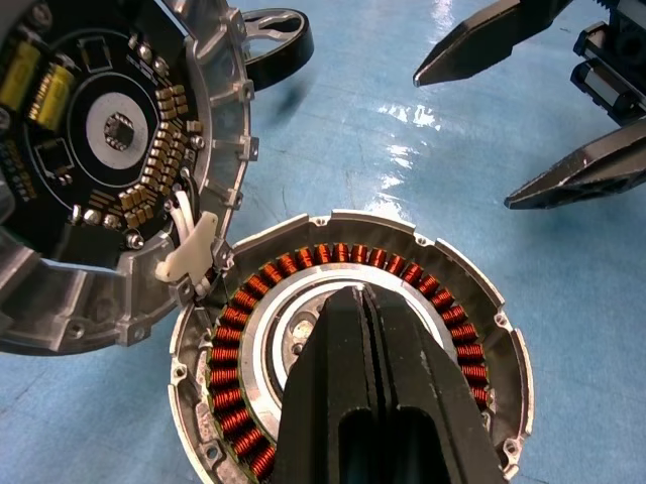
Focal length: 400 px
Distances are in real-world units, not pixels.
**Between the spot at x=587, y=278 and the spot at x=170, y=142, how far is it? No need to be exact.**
about 17 centimetres

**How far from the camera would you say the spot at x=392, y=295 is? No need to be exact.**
about 9 centimetres

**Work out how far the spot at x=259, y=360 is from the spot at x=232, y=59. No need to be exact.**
about 8 centimetres

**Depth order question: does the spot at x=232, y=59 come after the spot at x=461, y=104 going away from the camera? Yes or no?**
no

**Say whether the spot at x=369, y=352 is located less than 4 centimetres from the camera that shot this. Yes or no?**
no

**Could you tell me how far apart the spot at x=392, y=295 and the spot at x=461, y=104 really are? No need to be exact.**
about 18 centimetres

